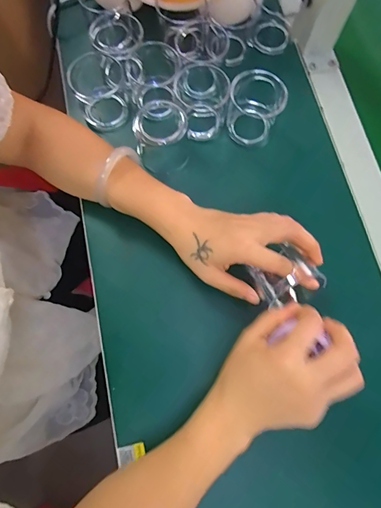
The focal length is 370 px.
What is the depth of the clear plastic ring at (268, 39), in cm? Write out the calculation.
Edge pixels: (254, 28), (286, 47)
True span ≈ 4.8 cm
Span in the image = sqrt((286 - 254)^2 + (47 - 28)^2) = 37 px
Distance = focal length * true span / span in the image = 370 * 4.8 / 37 = 48.0 cm
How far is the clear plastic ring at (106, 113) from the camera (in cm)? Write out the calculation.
Edge pixels: (84, 113), (128, 113)
True span ≈ 5.3 cm
Span in the image = 128 - 84 = 44 px
Distance = focal length * true span / span in the image = 370 * 5.3 / 44 = 44.6 cm
